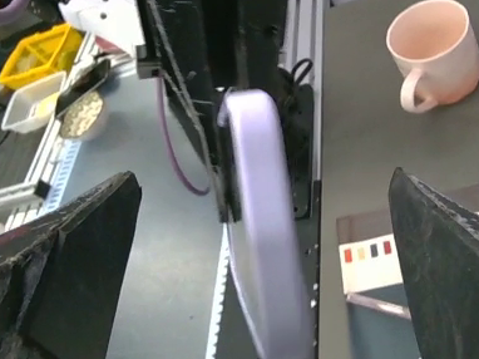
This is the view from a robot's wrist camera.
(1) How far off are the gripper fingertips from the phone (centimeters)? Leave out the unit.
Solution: 2.8
